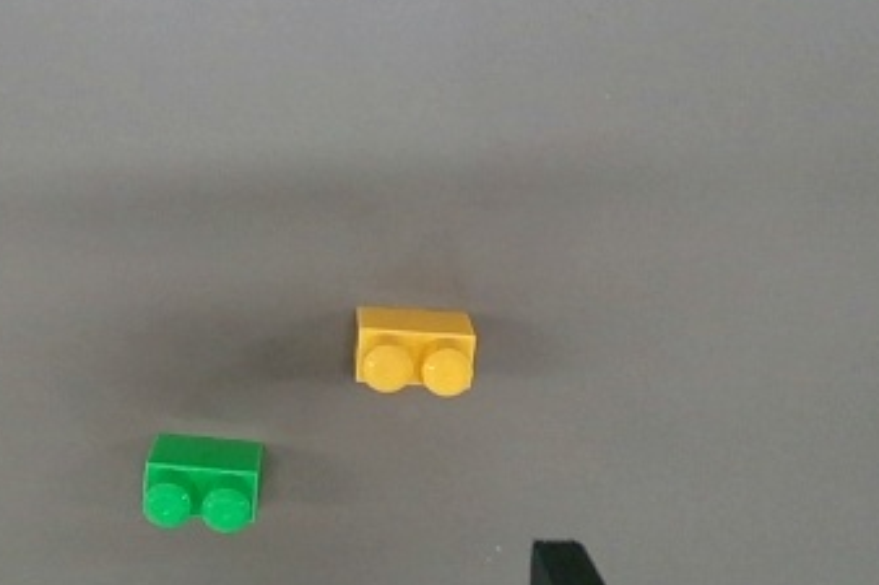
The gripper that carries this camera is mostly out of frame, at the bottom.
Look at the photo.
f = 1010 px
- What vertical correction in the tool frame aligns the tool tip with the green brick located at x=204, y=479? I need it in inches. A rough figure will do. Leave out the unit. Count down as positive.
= 5
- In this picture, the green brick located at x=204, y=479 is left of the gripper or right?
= left
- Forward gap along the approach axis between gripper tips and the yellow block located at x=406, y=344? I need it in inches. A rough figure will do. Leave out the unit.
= 14
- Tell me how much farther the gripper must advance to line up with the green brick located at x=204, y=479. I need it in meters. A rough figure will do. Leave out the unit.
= 0.38
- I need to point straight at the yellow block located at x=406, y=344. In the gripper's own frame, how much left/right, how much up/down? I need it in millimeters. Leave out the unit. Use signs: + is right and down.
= (65, 56)
